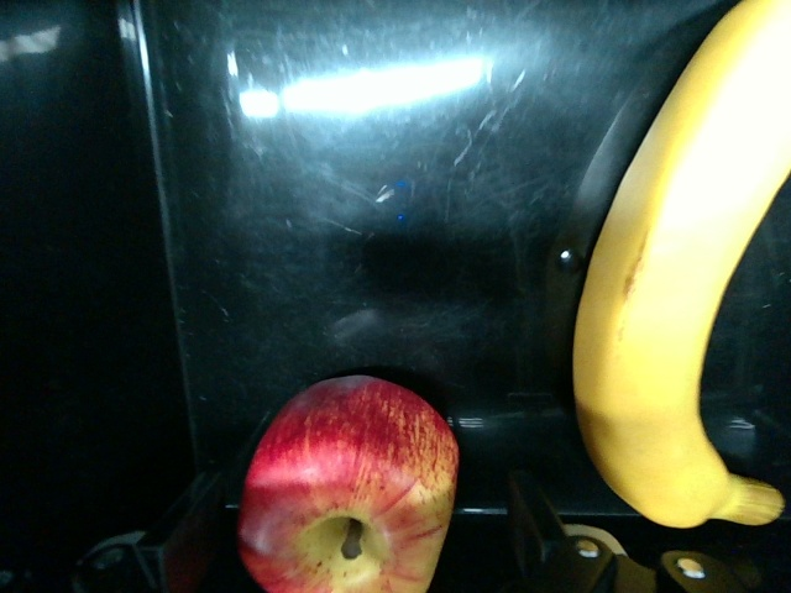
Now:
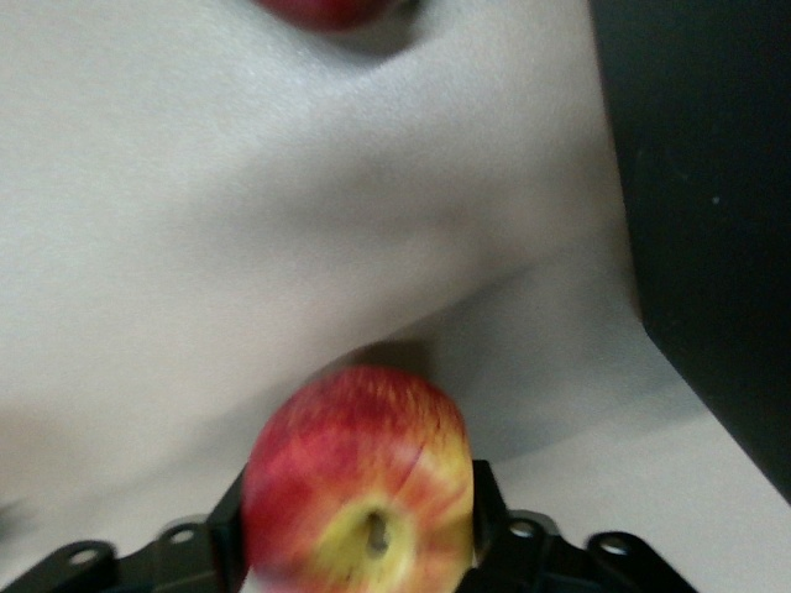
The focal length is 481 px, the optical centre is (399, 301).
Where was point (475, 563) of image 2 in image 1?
on the gripper
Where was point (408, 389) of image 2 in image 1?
moved
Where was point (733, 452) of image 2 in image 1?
out of view
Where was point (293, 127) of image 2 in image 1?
out of view
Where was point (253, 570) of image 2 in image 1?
moved
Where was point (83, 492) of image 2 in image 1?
out of view
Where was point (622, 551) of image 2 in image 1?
on the gripper
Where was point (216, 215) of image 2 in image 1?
out of view
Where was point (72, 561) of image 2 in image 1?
on the gripper
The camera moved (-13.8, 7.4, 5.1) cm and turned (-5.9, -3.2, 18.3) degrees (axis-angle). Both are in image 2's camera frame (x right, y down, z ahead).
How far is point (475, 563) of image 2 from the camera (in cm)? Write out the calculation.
Same point in image 1: it moves with the camera, so can't triangulate
Depth by eye ≈ 13.6 cm
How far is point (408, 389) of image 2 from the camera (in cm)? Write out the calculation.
Same point in image 1: it moved, so can't triangulate
Depth by eye ≈ 14.8 cm
